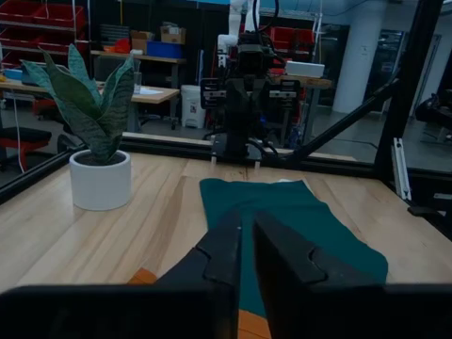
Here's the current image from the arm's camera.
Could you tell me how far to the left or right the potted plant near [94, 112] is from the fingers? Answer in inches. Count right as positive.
-7.3
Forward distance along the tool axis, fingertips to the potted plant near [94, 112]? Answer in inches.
13.1
